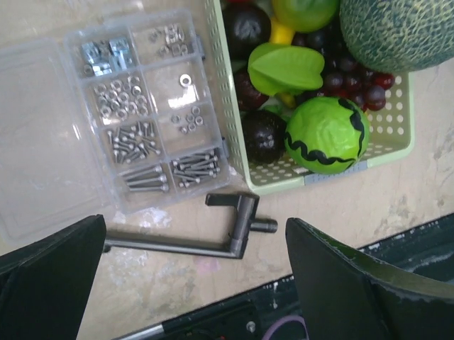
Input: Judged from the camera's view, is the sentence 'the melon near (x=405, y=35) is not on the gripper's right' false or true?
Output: False
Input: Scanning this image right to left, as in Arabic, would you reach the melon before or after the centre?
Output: Before
